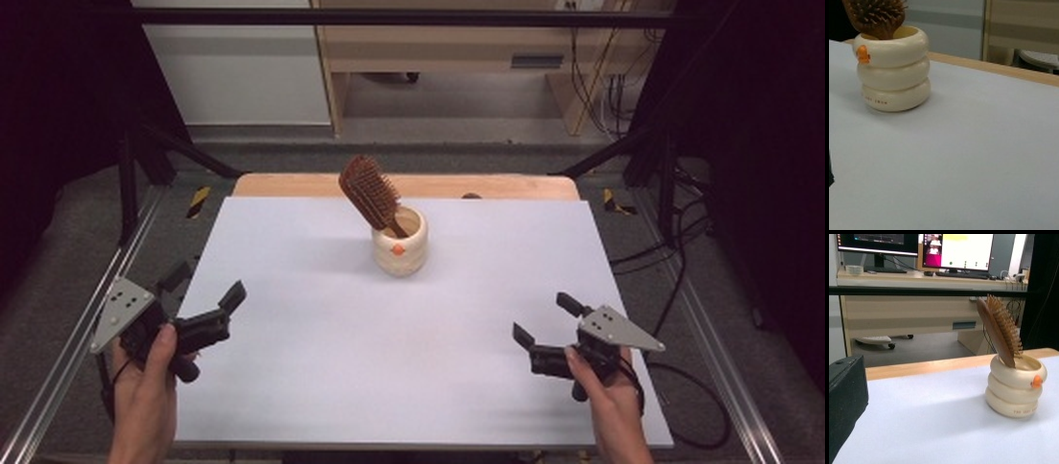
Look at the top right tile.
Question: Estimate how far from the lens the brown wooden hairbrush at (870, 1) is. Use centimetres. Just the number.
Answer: 32.5

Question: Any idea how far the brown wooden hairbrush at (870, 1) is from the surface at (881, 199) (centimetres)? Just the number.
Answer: 24.5

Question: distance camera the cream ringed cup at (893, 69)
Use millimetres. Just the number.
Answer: 322

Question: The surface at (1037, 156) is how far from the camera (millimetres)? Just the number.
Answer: 279

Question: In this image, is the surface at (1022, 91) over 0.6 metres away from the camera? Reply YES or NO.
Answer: NO

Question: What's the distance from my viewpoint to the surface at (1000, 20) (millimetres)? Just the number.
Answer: 1468

